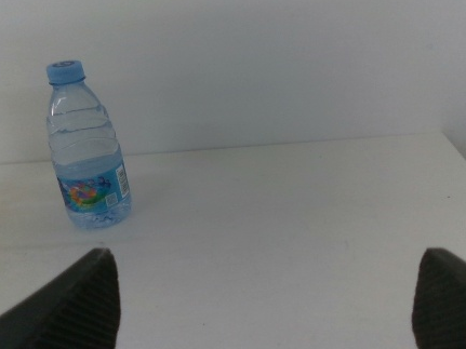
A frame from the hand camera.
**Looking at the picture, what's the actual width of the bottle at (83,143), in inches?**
It measures about 2.5 in.

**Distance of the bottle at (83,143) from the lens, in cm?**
Roughly 47.3 cm from the viewpoint.

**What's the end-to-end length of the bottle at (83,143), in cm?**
Best guess, 16.9 cm.

